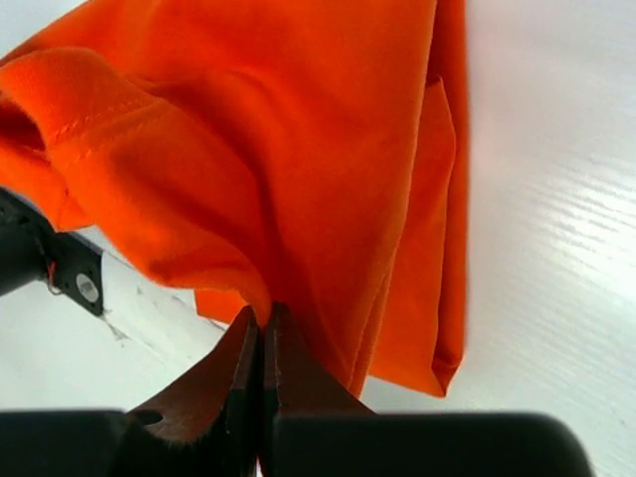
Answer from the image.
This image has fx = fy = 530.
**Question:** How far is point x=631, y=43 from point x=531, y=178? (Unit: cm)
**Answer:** 6.1 cm.

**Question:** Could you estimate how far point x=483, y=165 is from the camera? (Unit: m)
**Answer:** 0.241 m.

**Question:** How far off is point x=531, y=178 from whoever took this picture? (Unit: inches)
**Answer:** 9.1 in.

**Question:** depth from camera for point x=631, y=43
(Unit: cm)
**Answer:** 19.4 cm.

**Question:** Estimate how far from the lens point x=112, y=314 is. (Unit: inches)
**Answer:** 19.3 in.

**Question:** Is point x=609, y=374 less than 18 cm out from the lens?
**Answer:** No.

